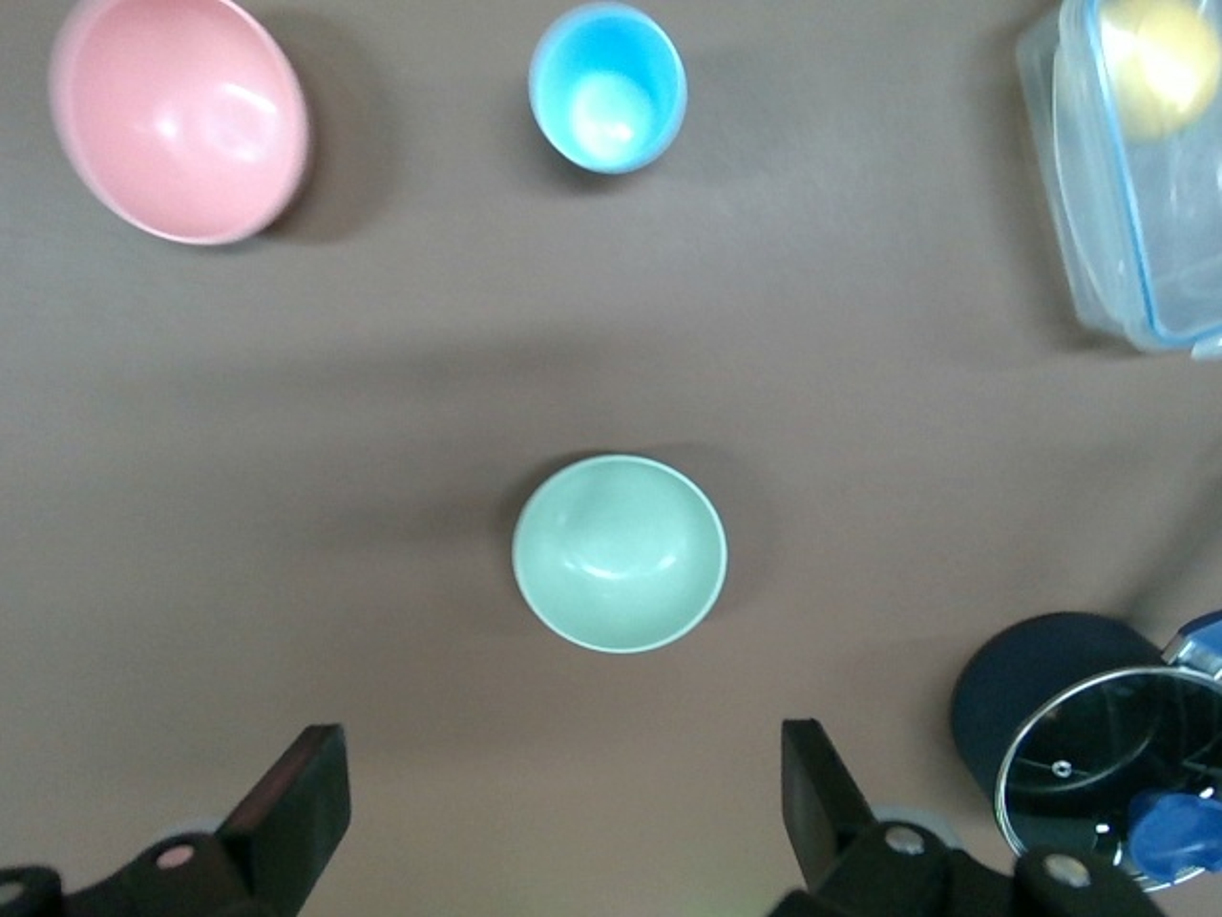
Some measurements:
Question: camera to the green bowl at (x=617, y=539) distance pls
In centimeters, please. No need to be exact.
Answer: 52

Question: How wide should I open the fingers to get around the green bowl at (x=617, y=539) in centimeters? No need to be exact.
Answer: 14

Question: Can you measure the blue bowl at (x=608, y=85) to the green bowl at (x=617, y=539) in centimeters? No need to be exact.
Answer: 29

